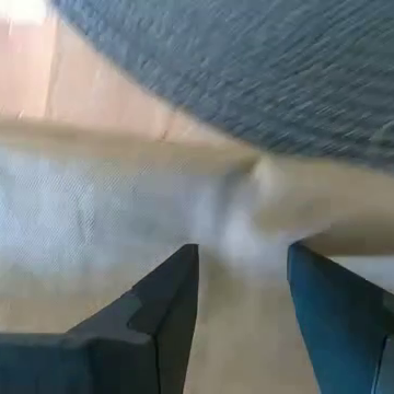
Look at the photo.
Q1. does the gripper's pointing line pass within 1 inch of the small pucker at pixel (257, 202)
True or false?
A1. true

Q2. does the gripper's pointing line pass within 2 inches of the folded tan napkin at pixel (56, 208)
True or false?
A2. false

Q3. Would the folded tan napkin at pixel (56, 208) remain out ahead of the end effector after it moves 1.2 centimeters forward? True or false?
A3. true

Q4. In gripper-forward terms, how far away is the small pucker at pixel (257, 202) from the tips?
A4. 1.5 centimeters ahead.

